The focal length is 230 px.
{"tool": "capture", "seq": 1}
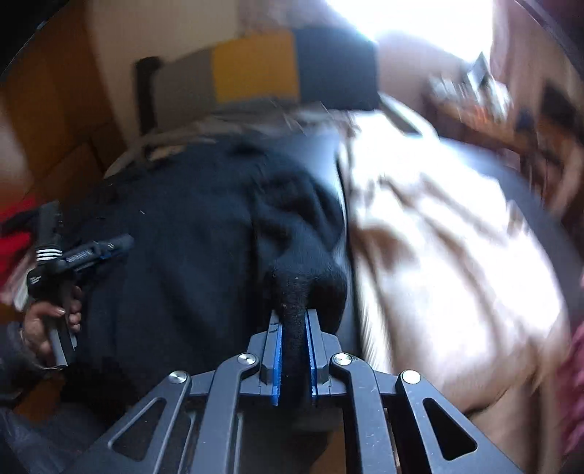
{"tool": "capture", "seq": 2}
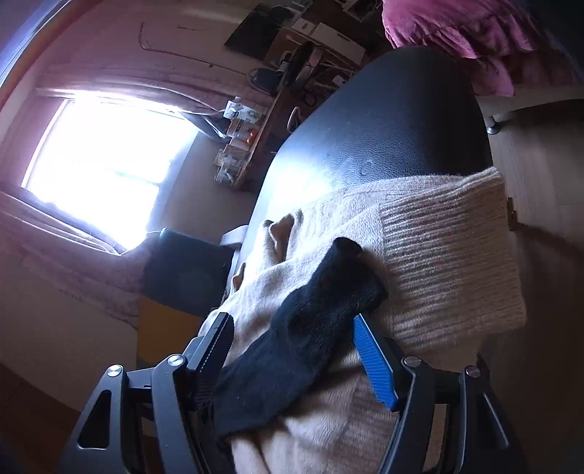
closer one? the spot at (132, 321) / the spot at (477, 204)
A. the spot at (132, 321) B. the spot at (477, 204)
B. the spot at (477, 204)
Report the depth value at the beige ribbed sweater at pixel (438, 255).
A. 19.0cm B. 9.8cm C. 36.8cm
B. 9.8cm
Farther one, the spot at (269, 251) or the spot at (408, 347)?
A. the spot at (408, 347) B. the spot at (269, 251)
B. the spot at (269, 251)
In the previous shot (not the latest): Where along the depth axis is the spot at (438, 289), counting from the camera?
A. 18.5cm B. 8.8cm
A. 18.5cm
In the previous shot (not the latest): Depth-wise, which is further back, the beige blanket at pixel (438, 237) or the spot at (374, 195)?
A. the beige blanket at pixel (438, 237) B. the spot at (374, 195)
B. the spot at (374, 195)
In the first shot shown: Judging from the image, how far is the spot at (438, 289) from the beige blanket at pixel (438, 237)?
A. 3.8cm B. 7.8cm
B. 7.8cm
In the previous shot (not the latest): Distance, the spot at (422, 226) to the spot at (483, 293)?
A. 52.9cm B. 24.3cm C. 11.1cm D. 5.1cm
C. 11.1cm
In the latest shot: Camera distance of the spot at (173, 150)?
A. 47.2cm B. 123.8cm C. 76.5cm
B. 123.8cm
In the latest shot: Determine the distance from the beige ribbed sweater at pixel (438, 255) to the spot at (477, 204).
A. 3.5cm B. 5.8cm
A. 3.5cm
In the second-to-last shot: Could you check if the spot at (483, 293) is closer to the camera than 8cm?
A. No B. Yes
A. No
